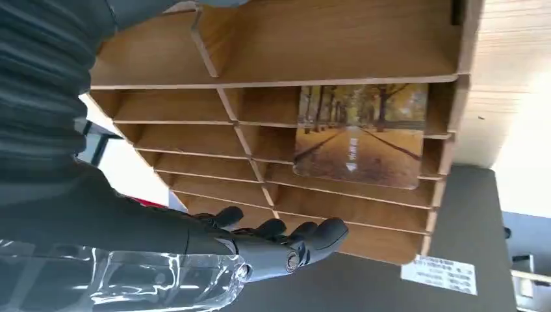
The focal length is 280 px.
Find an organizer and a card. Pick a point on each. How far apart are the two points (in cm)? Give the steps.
Organizer: pixel (199, 74), depth ≈ 13.6 cm
Card: pixel (358, 145), depth ≈ 12.2 cm
Difference in the image plane ≈ 8.1 cm
Depth difference = 13.6 - 12.2 = 1.4 cm
Straight-line distance = sqrt(difference in the image plane^2 + depth difference^2) = sqrt(8.1^2 + 1.4^2) = 8.2 cm
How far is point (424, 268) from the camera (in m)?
0.290
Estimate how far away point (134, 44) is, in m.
0.168
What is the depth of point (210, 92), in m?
0.165
